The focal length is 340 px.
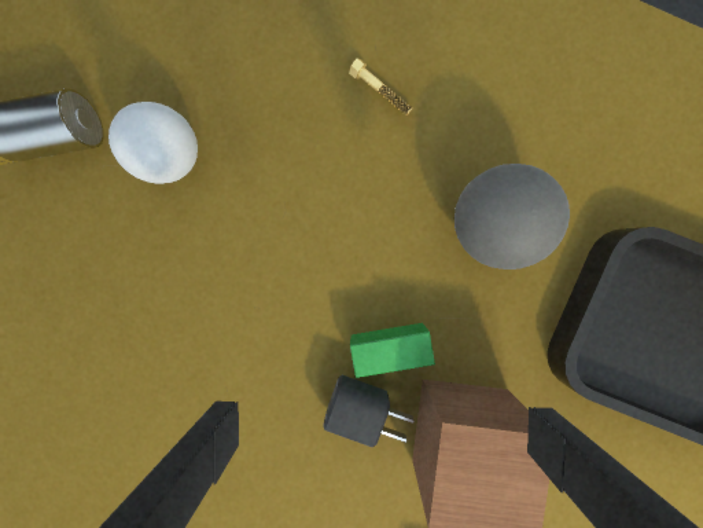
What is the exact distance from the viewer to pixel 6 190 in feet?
0.736

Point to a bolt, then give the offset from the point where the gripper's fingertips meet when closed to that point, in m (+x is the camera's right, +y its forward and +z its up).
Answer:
(378, 85), offset (0.006, 0.089, 0.163)

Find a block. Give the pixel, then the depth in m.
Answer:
[392, 349], 0.198 m

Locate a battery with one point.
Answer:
(47, 125)

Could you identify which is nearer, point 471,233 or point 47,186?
point 471,233

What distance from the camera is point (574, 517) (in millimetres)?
224

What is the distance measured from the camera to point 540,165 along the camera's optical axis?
213 millimetres

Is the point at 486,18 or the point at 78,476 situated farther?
the point at 78,476

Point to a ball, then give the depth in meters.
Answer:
[511, 216], 0.161 meters

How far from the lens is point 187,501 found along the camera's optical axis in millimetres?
83

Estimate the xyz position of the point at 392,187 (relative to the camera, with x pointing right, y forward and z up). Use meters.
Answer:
(0.026, 0.217, 0.048)

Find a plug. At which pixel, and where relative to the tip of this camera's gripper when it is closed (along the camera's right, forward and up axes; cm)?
(361,413), offset (-0.5, 8.1, -3.1)

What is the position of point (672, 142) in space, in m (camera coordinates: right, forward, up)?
(0.196, 0.210, 0.074)

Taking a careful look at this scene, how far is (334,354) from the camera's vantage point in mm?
223

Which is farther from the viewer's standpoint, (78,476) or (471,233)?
(78,476)

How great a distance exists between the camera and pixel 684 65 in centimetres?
20.7

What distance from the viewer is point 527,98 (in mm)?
211

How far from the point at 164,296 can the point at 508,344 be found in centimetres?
22.6

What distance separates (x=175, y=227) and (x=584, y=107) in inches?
10.53

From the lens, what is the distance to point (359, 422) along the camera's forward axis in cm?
19.9

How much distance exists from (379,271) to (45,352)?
22.9cm

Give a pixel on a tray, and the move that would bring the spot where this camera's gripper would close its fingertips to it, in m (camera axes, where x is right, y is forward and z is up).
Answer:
(637, 329), offset (0.168, 0.096, 0.015)

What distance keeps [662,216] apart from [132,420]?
36.6 centimetres
